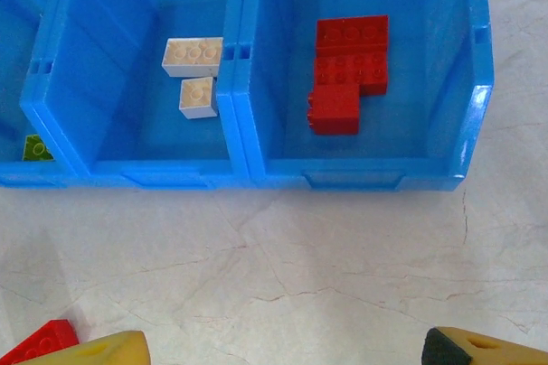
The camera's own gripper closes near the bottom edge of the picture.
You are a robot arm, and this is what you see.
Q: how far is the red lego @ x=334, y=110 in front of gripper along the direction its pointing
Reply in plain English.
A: About 23.3 cm, forward only.
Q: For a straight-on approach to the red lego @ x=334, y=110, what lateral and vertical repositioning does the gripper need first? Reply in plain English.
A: Roughly 4.1 cm to the right and 2.1 cm up.
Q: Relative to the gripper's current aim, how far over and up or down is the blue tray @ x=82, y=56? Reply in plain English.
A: Move 16.5 cm to the left and 6.2 cm up.
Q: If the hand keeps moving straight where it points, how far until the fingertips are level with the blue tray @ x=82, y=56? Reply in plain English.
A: Around 24.7 cm to go.
